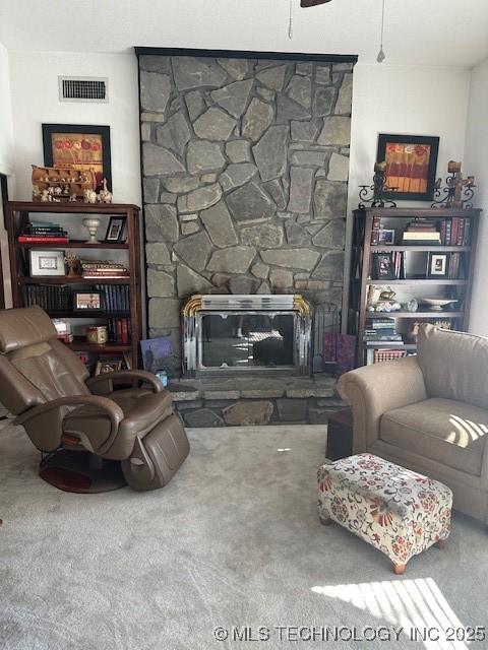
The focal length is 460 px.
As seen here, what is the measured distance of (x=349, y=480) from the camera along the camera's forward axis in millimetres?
2141

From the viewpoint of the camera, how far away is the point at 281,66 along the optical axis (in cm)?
378

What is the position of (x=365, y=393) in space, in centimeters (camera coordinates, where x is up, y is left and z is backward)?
(-40, -70, -267)

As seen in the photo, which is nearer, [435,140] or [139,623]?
[139,623]

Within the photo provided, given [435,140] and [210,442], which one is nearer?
[210,442]

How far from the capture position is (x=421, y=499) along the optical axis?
2008mm

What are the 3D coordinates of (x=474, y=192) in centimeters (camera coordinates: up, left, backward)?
(114, -198, -396)

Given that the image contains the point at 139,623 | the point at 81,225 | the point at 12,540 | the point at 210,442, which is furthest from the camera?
the point at 81,225

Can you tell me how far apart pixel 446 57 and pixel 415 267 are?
172cm

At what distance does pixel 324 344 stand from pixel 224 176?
169 centimetres

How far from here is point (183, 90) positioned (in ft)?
12.3

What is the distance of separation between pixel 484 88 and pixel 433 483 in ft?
11.0

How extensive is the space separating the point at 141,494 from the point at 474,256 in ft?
10.5

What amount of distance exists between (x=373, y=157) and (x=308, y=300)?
137 cm

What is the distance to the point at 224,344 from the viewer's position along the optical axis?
4.06m

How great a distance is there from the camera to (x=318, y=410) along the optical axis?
3.70m

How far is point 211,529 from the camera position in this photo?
7.47ft

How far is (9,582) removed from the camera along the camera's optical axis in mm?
1896

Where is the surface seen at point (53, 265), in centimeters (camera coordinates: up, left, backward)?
(48, 155, -374)

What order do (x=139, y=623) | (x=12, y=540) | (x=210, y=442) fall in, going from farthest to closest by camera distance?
(x=210, y=442) → (x=12, y=540) → (x=139, y=623)

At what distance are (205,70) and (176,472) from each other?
3.10 metres

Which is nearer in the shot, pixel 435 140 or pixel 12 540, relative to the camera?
pixel 12 540

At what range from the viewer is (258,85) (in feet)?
12.4
